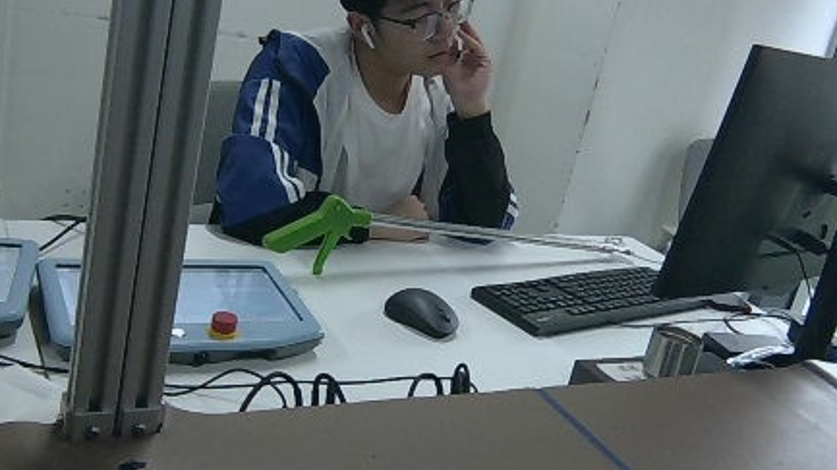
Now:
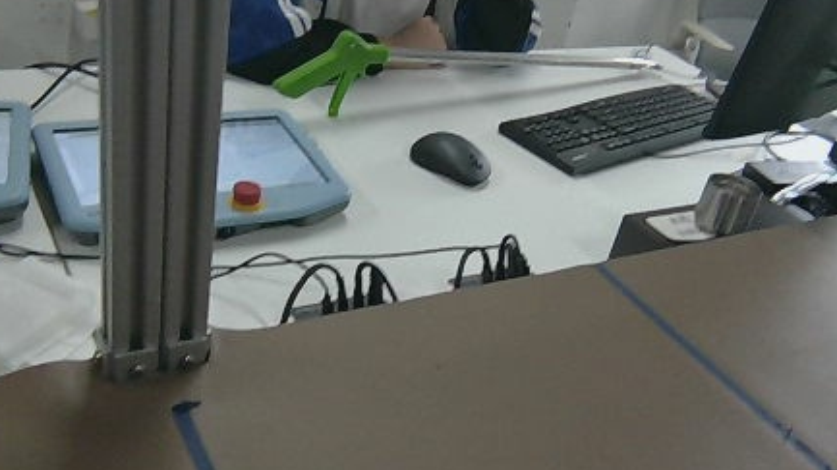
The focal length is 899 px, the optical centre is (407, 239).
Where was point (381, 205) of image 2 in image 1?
[351, 348]
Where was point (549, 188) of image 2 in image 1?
[513, 344]
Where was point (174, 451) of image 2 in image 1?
out of view
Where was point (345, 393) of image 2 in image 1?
[280, 469]
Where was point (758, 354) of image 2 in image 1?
out of view
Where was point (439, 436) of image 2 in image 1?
out of view
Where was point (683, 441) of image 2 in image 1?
out of view
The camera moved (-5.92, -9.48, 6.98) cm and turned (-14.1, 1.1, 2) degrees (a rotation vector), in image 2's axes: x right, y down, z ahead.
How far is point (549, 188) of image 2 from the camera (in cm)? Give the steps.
In image 1: (513, 344)
Lens distortion: small
With the camera's turn undone = (513, 344) rotated by (14.1, -1.1, -2) degrees = (495, 118)
Disparity in y = 118 - 188 = -70 px
Pixels from centre = 118 - 239 = -121 px
Depth = (focal length * move down - pixels from centre * move ahead) / disparity = (899 * (-9.48) - (-121) * 6.98) / (-70) = (-8522.52 - (-844.58)) / (-70) = -7677.94 / (-70) = 109.7 cm
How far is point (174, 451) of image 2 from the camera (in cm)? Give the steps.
In image 1: out of view, so can't triangulate
Estimated depth ≈ 52.7 cm
